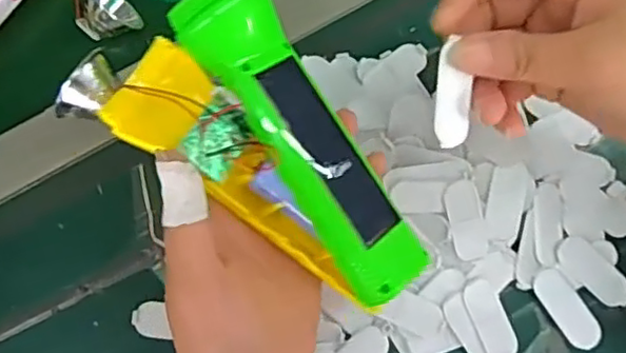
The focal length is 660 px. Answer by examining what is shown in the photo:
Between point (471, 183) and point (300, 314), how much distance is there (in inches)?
5.49

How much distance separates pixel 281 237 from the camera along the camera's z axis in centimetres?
31.6

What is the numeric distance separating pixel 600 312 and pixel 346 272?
186mm

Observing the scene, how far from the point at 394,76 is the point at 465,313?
0.478 feet

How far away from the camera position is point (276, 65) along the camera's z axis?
306 millimetres

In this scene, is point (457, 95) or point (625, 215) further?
point (625, 215)

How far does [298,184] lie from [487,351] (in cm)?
17.0

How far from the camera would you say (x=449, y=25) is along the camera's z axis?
30.9cm

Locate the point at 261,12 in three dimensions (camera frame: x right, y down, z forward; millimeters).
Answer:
(-24, -77, 307)

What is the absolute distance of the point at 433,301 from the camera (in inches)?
15.41

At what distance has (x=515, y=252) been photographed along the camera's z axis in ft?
1.33

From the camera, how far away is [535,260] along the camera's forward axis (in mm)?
407

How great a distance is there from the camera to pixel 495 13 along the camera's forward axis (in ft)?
1.08

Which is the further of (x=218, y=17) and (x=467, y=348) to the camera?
(x=467, y=348)

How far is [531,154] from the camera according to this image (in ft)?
1.36

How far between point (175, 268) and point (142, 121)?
2.73 inches

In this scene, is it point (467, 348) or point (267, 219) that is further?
point (467, 348)

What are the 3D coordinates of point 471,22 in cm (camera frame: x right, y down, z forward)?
(7.3, -7.2, 31.4)

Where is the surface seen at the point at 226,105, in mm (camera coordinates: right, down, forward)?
(-41, -33, 309)

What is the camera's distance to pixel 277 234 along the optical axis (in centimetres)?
31.6

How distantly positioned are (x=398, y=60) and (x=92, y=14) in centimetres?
19.8
